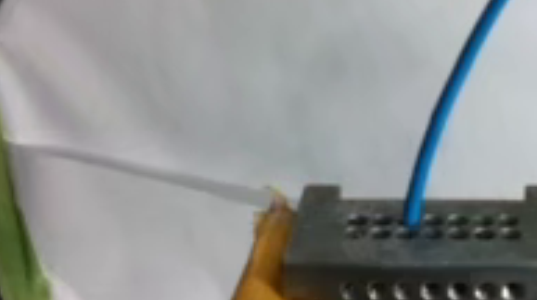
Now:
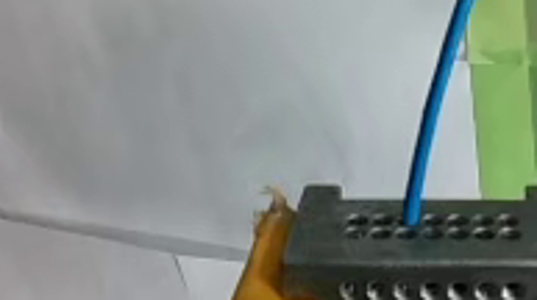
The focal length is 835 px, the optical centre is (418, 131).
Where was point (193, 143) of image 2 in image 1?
[289, 100]
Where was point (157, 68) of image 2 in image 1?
[256, 23]
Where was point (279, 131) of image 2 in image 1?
[378, 93]
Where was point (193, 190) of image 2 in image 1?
[287, 147]
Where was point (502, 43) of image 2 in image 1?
out of view
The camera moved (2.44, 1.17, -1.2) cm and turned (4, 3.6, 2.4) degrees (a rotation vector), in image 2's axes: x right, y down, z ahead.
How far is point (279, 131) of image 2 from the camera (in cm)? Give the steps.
Match in image 1: (378, 93)
Lens distortion: small
Without the rotation = (378, 93) rotated by (-4, -3.6, -2.4) degrees = (325, 154)
Disparity in x = 325 - 279 = 46 px
Pixels from centre = 325 - 418 = -93 px
Depth = (focal length * move right - pixels from centre * move ahead) / disparity = (835 * 2.44 - (-93) * (-1.2)) / 46 = (2037.4 - 111.6) / 46 = 1925.8 / 46 = 41.9 cm
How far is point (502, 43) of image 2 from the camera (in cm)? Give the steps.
Match in image 1: out of view, so can't triangulate
Depth by eye ≈ 37.5 cm
